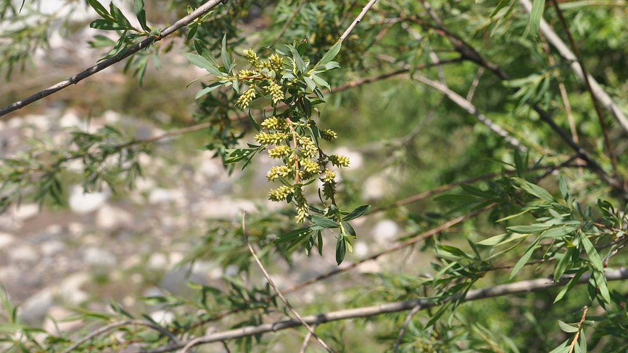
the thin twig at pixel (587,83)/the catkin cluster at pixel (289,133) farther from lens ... thin twig
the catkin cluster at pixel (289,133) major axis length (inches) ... 5
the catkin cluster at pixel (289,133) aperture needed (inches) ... 2
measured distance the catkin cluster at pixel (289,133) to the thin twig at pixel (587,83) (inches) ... 19
